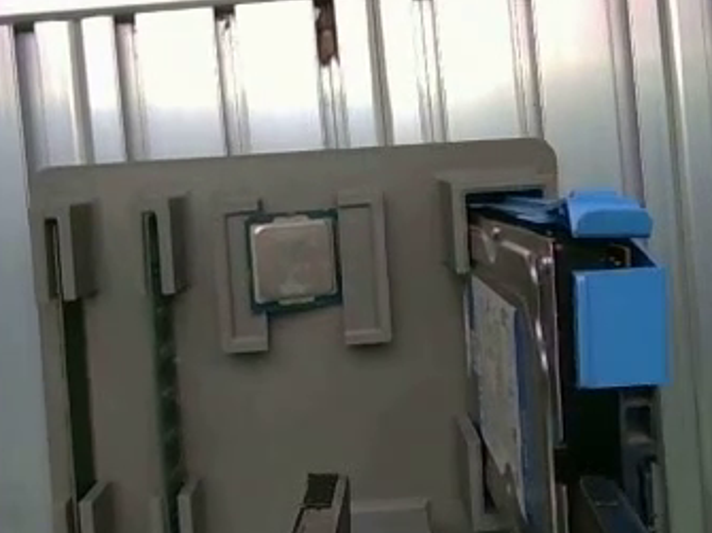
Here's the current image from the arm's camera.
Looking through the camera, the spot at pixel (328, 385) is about 34 centimeters away.
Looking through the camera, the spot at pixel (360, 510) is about 34 centimeters away.
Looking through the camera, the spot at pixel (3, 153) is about 34 centimeters away.
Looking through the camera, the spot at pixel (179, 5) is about 33 centimeters away.
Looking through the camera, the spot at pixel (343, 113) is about 34 centimeters away.
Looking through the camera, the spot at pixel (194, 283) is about 33 centimeters away.
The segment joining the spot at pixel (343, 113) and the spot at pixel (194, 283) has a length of 9 centimeters.
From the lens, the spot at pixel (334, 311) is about 34 centimeters away.
